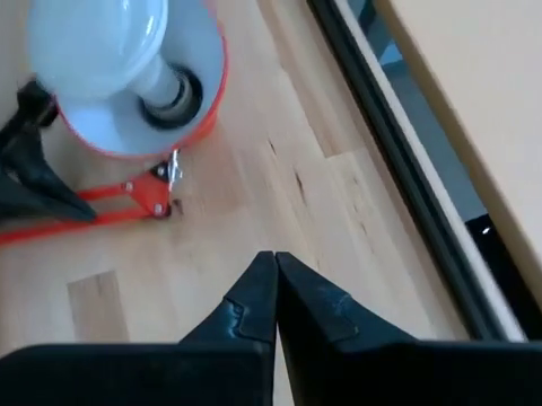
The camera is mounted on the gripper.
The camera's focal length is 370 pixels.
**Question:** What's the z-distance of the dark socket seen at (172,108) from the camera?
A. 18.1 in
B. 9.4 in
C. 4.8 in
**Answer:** B

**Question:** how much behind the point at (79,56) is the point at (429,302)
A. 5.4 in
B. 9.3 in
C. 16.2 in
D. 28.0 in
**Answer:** A

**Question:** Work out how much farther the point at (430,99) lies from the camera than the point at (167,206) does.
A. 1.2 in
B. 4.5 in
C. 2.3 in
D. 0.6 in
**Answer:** C

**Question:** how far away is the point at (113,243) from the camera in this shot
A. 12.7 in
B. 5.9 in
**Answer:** A

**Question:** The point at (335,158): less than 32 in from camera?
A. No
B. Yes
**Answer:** B

